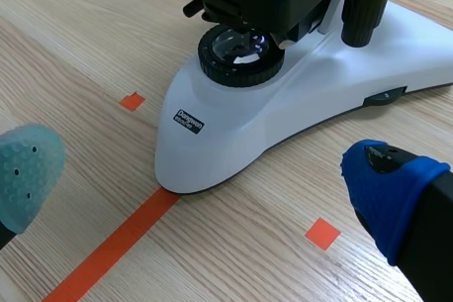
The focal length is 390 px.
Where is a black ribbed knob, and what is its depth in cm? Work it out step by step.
Location: (243, 57)
Edges: (198, 51), (282, 63)
Size in the image = √((282 − 198)² + (63 − 51)²) = 85 px
Actual size ≈ 6.2 cm
Distance from the camera = focal length × actual size ÷ size in the image = 390 × 6.2 ÷ 85 = 28.4 cm
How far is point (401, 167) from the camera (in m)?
0.092
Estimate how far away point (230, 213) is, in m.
0.301
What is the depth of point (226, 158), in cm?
28.6
